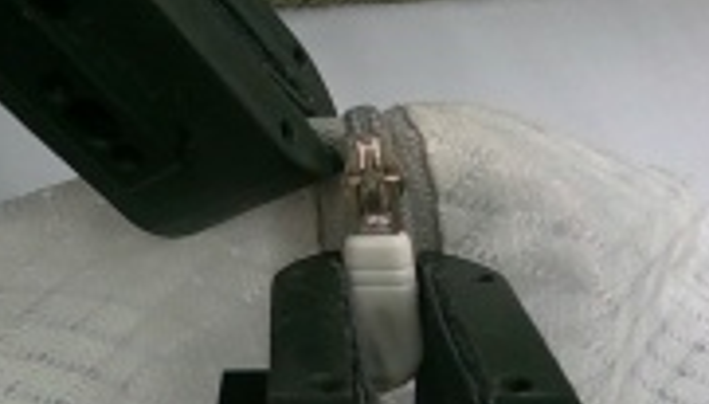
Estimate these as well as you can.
Give me the depth of the surface at (13, 1).
[A] 81 millimeters [B] 167 millimeters [C] 39 millimeters [D] 19 millimeters
A
Need the farther of the surface at (330, 64) and the surface at (111, 347) from the camera.
[A] the surface at (111, 347) [B] the surface at (330, 64)
B
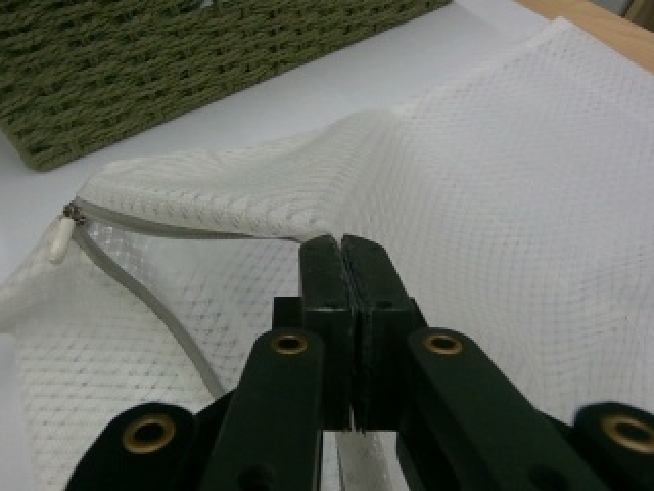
Give me the depth of the surface at (372, 29).
[A] 363 millimeters [B] 235 millimeters [C] 561 millimeters
A
Need the farther of the surface at (97, 252) and the surface at (358, 332) from the camera.
[A] the surface at (358, 332) [B] the surface at (97, 252)
B
